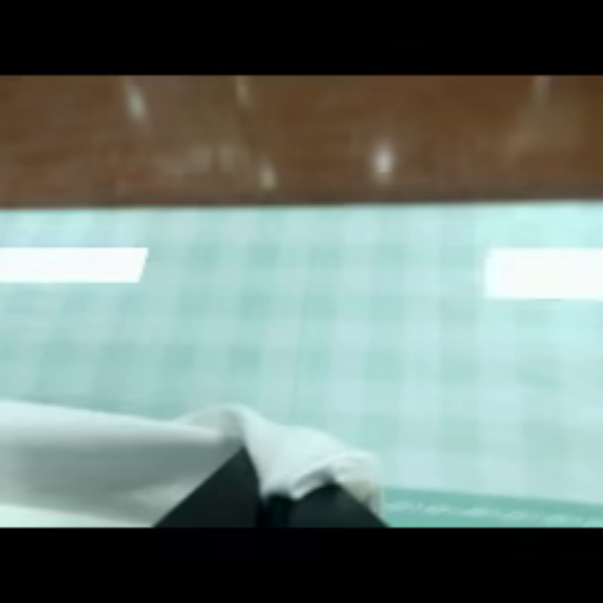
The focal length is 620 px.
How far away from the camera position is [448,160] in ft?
2.605

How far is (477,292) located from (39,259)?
1.863ft

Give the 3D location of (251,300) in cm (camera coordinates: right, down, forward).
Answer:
(-1.2, -4.2, 74.7)

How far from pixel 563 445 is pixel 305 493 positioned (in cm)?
53.2

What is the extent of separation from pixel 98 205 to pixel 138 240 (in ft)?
0.322

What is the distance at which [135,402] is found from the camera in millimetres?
709

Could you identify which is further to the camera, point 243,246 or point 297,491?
point 243,246

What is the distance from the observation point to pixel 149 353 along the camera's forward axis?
0.738 metres

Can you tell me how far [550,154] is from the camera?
76.9 centimetres

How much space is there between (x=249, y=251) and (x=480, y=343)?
0.986ft

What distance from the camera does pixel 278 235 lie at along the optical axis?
78.6 centimetres

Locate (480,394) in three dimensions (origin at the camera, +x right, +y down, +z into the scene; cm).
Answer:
(22.6, 6.1, 63.7)

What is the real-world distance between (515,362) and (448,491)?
0.520ft

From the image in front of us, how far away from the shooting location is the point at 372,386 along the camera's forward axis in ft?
2.182

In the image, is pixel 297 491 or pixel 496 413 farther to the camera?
pixel 496 413

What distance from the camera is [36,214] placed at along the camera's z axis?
2.901 ft

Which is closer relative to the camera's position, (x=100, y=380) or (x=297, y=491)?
(x=297, y=491)

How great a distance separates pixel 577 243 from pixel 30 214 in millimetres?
717

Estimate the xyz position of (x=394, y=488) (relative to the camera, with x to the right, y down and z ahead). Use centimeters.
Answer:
(13.0, 15.1, 60.6)

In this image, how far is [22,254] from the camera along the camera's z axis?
2.788 feet

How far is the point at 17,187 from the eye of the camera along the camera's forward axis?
3.018 ft
